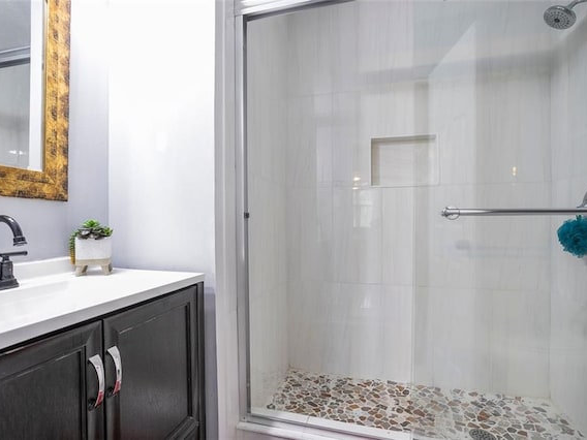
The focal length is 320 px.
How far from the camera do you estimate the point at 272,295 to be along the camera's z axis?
5.44ft

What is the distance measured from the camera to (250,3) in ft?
4.14

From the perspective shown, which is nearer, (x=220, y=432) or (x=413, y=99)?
(x=220, y=432)

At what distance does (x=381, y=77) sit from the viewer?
174cm

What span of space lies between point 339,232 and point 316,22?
1.16 metres

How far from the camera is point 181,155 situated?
1138 mm

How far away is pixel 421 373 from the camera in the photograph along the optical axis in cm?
152

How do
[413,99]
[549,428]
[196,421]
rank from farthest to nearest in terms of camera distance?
[413,99]
[549,428]
[196,421]

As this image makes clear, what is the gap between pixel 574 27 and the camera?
4.18 feet

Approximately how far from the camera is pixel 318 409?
4.91 ft

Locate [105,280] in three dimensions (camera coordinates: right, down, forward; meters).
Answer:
(-0.56, 0.18, 0.95)

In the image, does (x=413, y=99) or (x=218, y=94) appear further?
(x=413, y=99)

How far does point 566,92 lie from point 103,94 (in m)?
1.82

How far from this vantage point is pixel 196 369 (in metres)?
1.04

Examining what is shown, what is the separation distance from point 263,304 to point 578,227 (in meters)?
1.29

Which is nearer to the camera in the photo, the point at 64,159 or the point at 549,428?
the point at 64,159

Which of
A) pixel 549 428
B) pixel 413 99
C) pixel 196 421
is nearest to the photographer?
pixel 196 421

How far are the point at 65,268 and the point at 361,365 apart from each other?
4.91 feet

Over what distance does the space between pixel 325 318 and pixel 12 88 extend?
1.65 m

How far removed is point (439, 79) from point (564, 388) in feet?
4.63

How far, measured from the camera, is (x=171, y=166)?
1147mm

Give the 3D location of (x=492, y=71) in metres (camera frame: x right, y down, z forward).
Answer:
(0.88, -0.66, 1.45)

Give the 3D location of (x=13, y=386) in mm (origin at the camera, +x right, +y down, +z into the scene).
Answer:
(-440, 263, 497)
